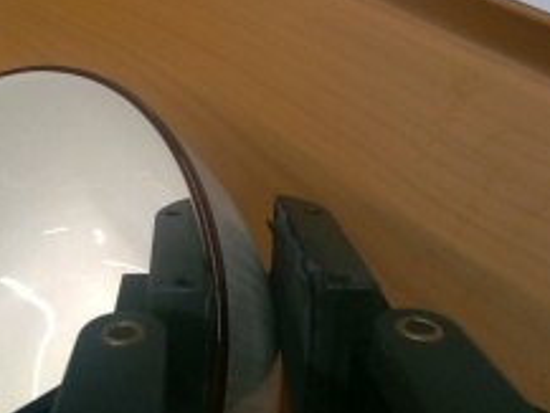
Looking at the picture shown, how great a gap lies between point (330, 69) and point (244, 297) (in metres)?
0.10

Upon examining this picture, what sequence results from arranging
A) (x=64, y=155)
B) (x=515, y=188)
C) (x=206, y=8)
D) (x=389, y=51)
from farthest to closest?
(x=206, y=8) → (x=389, y=51) → (x=515, y=188) → (x=64, y=155)

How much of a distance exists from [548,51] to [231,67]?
8.6 cm

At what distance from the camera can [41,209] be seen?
0.13m

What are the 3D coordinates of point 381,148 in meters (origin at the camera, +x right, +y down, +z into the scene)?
(0.028, -0.016, 0.153)

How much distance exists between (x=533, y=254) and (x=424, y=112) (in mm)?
45

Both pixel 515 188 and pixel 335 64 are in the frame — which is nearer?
pixel 515 188

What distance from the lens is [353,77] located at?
0.535ft

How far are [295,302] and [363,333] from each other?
1.3cm

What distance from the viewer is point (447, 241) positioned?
0.14 metres

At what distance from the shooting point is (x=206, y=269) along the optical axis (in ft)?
0.25

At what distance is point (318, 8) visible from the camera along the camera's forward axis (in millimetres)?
175

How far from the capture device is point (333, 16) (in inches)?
6.78

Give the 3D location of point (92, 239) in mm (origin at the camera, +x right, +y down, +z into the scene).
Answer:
(-47, 9, 138)

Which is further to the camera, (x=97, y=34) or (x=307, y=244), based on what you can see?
(x=97, y=34)

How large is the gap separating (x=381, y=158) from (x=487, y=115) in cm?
2.8

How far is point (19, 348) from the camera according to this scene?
0.15m

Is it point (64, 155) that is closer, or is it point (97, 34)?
point (64, 155)

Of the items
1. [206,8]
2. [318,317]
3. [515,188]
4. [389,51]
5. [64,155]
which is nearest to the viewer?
[318,317]

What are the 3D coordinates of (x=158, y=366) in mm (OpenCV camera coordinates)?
(-13, 18, 59)

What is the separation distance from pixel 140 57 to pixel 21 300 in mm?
92

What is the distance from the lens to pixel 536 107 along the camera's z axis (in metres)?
0.15

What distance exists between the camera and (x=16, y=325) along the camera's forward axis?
0.508ft
